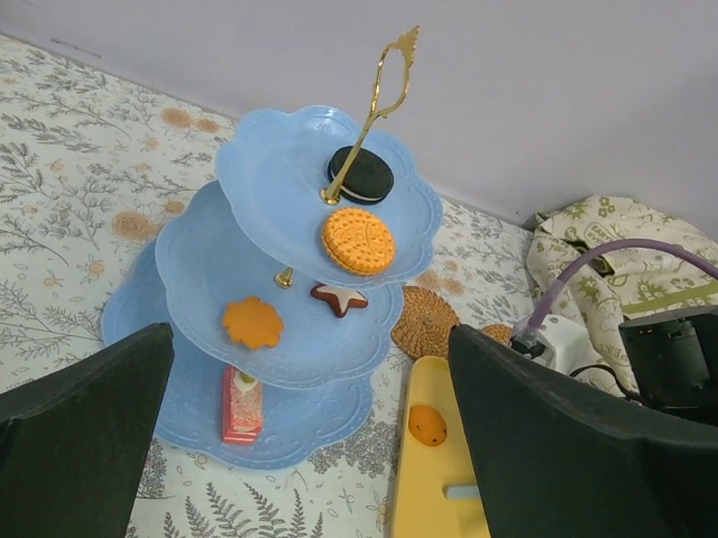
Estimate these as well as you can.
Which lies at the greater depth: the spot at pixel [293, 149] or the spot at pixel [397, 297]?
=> I'd go with the spot at pixel [397, 297].
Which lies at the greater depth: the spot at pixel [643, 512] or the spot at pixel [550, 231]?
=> I'd go with the spot at pixel [550, 231].
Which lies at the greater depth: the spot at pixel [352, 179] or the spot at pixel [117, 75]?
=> I'd go with the spot at pixel [117, 75].
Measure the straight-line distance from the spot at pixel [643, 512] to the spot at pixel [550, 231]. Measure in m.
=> Somewhere around 0.757 m.
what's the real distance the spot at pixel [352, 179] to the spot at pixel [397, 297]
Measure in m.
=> The distance is about 0.133 m.
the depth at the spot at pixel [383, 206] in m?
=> Looks like 0.336 m.
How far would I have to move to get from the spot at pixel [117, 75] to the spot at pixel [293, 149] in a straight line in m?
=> Roughly 0.459 m.
